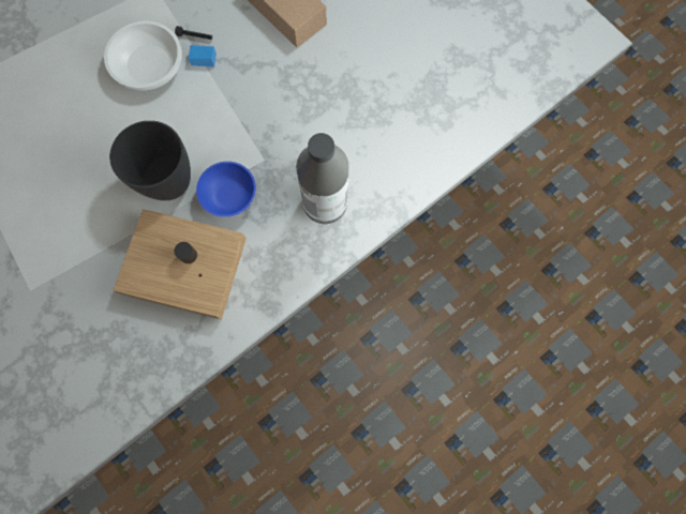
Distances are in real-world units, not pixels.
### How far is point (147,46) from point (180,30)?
roughly 5.7 cm

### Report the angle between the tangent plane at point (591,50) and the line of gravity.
roughly 90 degrees

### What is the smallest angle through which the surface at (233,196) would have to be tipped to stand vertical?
roughly 90 degrees

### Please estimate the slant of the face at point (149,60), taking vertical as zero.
roughly 90 degrees

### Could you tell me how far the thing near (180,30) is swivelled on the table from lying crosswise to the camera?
roughly 12 degrees

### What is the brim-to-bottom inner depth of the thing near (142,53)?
roughly 2.5 cm

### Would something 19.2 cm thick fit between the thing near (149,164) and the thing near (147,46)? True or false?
false

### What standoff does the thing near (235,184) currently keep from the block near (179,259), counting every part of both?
roughly 1.5 cm

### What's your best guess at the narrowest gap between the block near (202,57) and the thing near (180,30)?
roughly 1.9 cm

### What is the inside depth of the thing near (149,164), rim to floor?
roughly 8.0 cm

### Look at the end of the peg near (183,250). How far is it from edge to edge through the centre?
roughly 2.4 cm

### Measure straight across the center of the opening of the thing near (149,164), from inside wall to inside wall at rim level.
roughly 8.9 cm

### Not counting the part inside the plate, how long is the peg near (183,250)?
roughly 2.6 cm

